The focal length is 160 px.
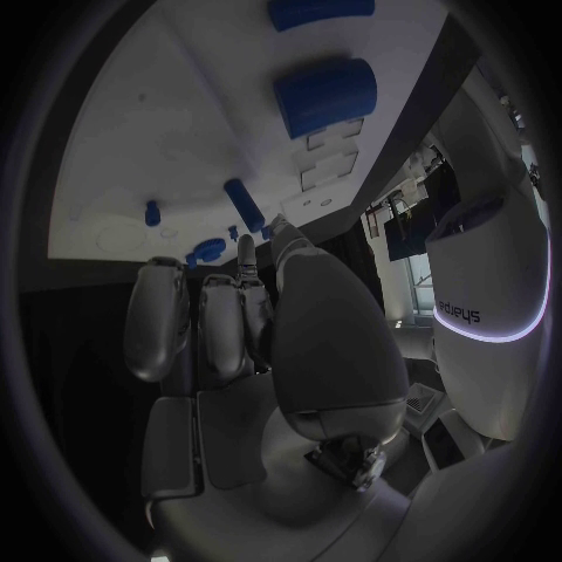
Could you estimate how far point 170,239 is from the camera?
201 mm

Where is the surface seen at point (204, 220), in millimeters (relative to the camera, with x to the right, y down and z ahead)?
(-100, -65, 193)

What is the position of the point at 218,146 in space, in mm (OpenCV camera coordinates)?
(-44, -79, 94)

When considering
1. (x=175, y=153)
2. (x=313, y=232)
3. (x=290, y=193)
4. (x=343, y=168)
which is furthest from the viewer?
(x=313, y=232)

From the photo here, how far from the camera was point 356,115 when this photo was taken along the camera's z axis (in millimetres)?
78

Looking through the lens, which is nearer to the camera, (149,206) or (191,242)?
(149,206)

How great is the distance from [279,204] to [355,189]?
0.178 meters

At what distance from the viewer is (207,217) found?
0.189m

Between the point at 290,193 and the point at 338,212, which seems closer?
the point at 290,193

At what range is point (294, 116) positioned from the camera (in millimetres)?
74

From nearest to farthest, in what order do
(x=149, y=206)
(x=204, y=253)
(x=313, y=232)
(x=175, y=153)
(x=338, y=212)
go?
(x=175, y=153)
(x=149, y=206)
(x=204, y=253)
(x=338, y=212)
(x=313, y=232)

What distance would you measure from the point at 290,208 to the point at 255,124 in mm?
188

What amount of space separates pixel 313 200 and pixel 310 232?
287mm

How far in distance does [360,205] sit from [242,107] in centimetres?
46.3

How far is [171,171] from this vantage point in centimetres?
9.0

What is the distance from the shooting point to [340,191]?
27.8 cm

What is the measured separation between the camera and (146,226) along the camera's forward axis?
5.74 inches

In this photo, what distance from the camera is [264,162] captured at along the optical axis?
147 millimetres

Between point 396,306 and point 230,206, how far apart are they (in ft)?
15.168

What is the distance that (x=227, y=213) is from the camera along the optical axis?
0.206m

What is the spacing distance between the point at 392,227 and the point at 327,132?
203.0 centimetres

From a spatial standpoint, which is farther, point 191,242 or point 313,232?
point 313,232

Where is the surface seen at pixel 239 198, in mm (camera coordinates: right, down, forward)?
(-35, -60, 133)
